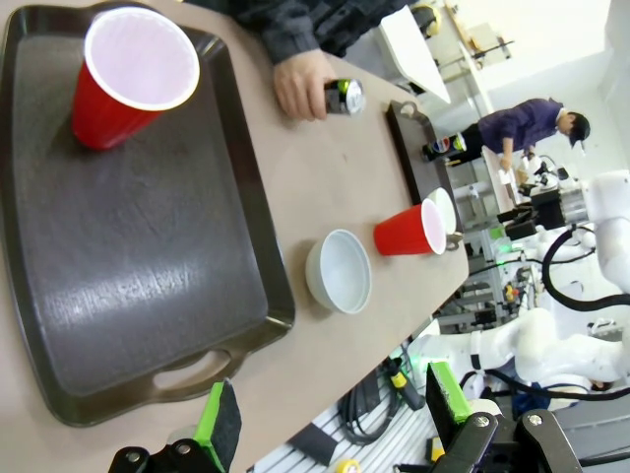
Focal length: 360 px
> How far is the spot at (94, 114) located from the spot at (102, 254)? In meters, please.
0.119 meters
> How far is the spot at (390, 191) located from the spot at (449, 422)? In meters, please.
0.664 meters
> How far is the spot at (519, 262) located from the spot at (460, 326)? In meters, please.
0.919 meters
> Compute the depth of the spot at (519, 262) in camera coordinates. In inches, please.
84.9 inches
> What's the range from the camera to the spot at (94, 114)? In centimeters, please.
22.0 centimeters
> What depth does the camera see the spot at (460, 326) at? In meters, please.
2.850 meters
